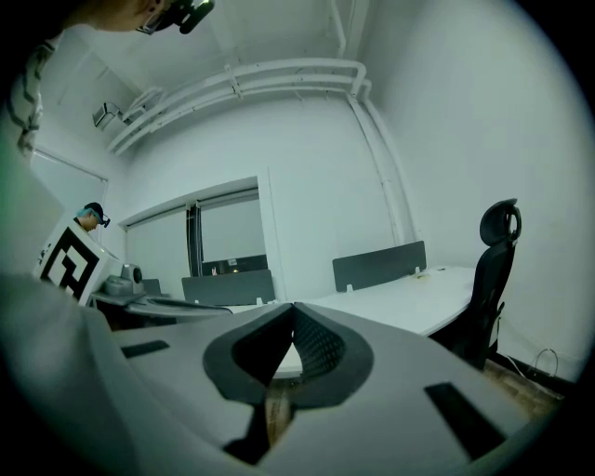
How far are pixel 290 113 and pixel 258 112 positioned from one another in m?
0.352

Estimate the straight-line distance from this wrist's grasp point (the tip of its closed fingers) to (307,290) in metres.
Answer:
0.973

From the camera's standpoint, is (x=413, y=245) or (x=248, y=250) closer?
(x=413, y=245)

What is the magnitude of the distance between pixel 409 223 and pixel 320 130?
117.8 centimetres

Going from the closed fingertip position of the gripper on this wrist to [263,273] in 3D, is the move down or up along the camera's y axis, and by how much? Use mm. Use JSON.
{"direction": "down", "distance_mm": 200}

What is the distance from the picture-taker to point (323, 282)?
1019 mm

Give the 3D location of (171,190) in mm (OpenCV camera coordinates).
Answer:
(-1275, -476, 1140)

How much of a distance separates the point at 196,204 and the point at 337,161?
55.62 inches

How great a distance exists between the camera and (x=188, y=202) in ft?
4.064

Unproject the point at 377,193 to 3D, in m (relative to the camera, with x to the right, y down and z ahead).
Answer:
(0.701, -0.367, 1.095)

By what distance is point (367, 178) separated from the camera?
1.110 metres

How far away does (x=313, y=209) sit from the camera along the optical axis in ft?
3.547

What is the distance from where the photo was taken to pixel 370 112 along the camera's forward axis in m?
1.173

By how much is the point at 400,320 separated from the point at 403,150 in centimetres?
140.7

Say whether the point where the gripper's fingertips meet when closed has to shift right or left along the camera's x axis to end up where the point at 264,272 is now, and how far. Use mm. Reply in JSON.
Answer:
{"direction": "left", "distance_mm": 208}

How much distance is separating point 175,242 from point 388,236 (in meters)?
2.022

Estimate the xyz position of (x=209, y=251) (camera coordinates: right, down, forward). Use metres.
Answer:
(-0.831, 0.143, 1.241)

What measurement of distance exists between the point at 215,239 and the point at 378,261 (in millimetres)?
1403

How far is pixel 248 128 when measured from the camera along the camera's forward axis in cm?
119.1

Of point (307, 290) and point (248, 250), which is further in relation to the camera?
point (248, 250)

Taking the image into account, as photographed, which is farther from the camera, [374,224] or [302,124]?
[302,124]

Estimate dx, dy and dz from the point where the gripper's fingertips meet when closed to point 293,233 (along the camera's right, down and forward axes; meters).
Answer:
(-0.015, -0.074, 0.954)

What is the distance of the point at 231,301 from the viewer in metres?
0.930

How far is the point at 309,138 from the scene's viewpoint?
1.157 m

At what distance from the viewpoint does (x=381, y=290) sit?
0.803 metres
